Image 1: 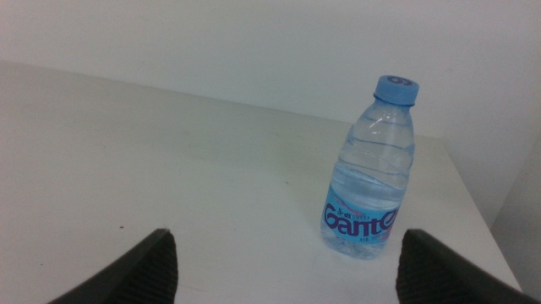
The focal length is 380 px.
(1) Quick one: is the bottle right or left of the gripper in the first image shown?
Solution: right
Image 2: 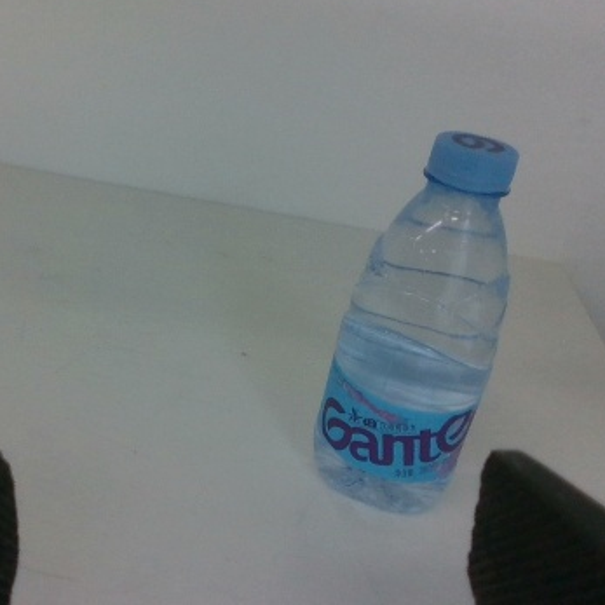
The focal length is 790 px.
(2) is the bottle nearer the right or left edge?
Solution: right
